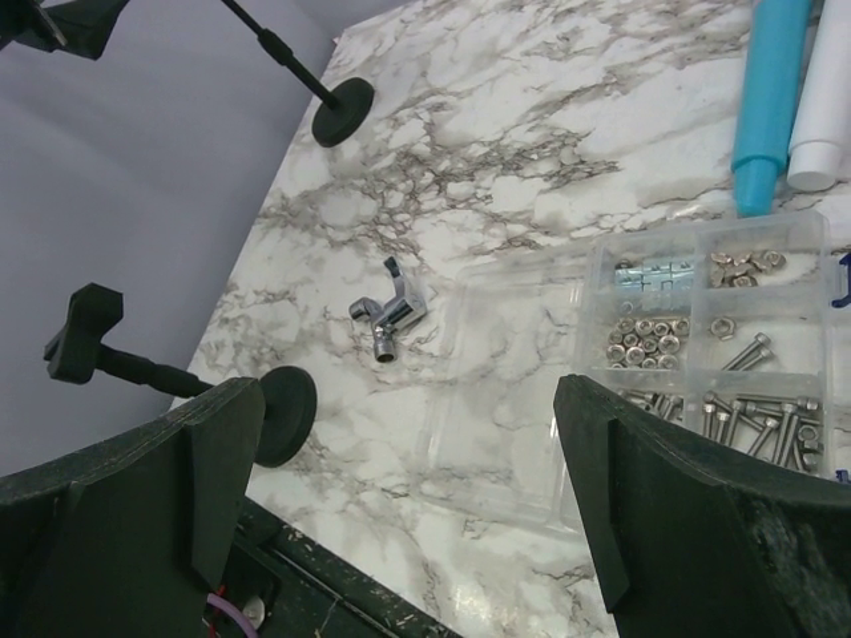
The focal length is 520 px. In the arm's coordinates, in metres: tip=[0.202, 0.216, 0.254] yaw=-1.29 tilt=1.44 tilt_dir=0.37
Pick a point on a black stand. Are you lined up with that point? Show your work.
Black stand: at (75, 352)
Going straight down, the gripper lands at: (650, 516)
Gap right in the picture: about -0.346 m
Gap up in the picture: about 0.129 m
Picture right, in the arm's axes = (cos(yaw), sin(yaw)) = (cos(-1.29), sin(-1.29)) = (0.277, -0.961)
Picture up, in the arm's axes = (-sin(yaw), cos(yaw)) = (0.961, 0.277)
Move = gap right * picture right + gap up * picture up = -0.346 * (0.277, -0.961) + 0.129 * (0.961, 0.277) = (0.028, 0.368) m
Target = tip + move = (0.202, 0.216) + (0.028, 0.368) = (0.230, 0.584) m
Distance to move = sqrt(0.028^2 + 0.368^2) = 0.369 m
Lined up (within 0.02 m)? 0.369 >= 0.02, so no
